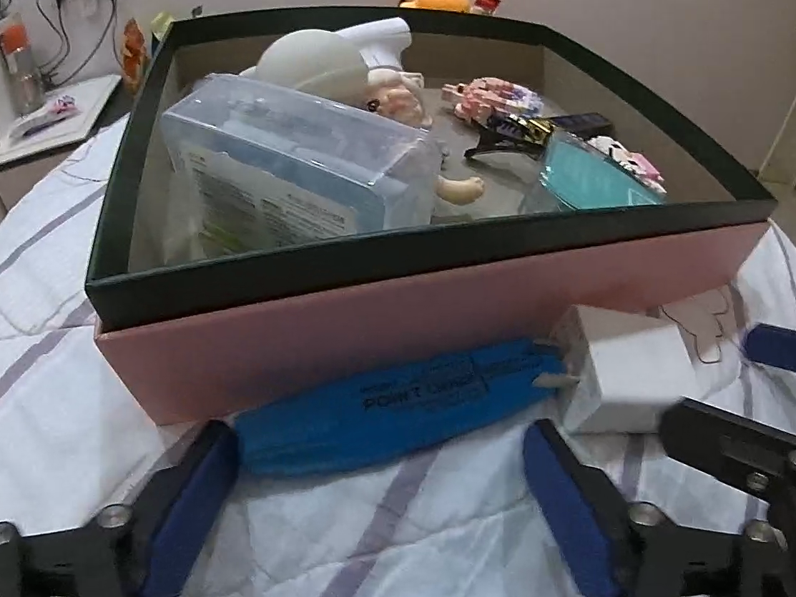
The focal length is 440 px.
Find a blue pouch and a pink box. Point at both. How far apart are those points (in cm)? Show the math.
Blue pouch: at (377, 416), depth ≈ 11.6 cm
Pink box: at (199, 367), depth ≈ 9.9 cm
Offset in the image plane ≈ 4.5 cm
Depth offset = 11.6 − 9.9 = 1.7 cm
Straight-line distance = √(offset in the image plane² + depth offset²) = √(4.5² + 1.7²) = 4.8 cm
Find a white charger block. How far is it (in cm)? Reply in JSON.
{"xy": [631, 364], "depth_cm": 12.2}
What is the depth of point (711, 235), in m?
0.135
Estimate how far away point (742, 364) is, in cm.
15.2
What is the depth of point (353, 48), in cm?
15.1
